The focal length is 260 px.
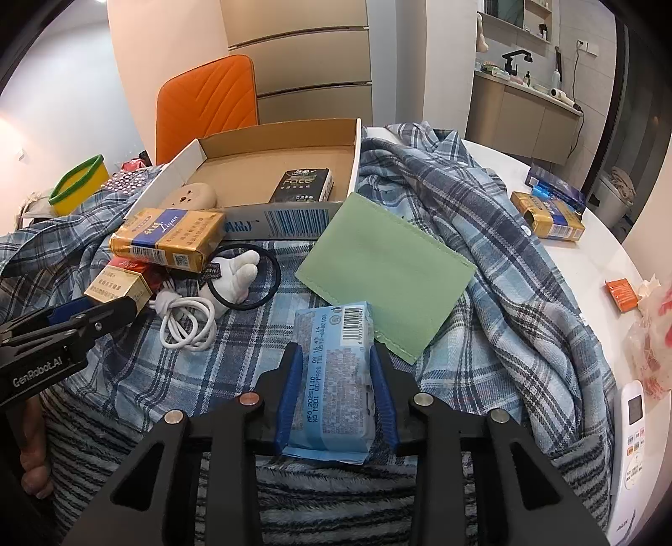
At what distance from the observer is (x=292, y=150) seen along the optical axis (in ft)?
1.013

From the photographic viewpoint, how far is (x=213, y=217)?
17.8 centimetres

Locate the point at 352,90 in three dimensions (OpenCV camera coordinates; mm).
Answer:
(63, -745, 791)

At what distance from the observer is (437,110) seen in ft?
2.972

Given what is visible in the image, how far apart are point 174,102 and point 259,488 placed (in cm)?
80.5

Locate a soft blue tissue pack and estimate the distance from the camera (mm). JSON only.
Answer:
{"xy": [331, 378], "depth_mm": 105}

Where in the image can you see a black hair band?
(279, 275)

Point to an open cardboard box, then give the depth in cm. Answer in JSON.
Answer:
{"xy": [355, 167], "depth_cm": 19.7}

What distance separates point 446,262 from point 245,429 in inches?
5.14

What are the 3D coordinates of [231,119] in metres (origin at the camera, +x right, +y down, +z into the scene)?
(-0.247, -0.388, 0.485)

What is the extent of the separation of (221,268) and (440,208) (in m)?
0.182

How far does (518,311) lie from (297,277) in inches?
5.99

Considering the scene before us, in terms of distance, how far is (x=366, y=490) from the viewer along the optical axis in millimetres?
80

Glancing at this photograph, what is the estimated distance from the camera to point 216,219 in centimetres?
17.5

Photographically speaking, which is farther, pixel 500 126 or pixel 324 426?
pixel 500 126

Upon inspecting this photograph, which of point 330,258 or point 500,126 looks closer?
point 330,258

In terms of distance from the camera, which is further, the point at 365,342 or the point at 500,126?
the point at 500,126

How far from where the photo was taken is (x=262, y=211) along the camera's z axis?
7.26 inches

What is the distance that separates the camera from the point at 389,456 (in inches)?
4.03

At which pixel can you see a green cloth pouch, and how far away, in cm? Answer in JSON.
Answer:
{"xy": [387, 269], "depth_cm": 15.1}

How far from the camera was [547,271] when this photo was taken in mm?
140

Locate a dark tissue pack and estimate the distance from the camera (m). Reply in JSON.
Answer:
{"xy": [304, 185], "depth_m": 0.219}

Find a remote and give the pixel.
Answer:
(632, 424)
